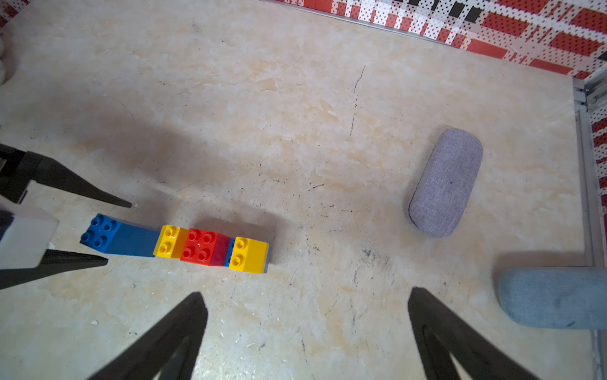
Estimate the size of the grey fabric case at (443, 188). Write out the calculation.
Real span ≈ 16.1 cm
Endpoints: (424, 233), (469, 132)
Span in the image = √((469 - 424)² + (233 - 132)²) = 111 px
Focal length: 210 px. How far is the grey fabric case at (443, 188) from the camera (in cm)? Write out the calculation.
Depth = focal length × real span / span in the image = 210 × 16.1 / 111 = 30.5 cm
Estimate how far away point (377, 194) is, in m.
0.32
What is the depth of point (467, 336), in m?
0.07
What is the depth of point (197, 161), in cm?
34.2
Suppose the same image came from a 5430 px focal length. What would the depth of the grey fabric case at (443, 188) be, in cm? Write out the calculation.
Depth = focal length × real span / span in the image = 5430 × 16.1 / 111 = 787.6 cm
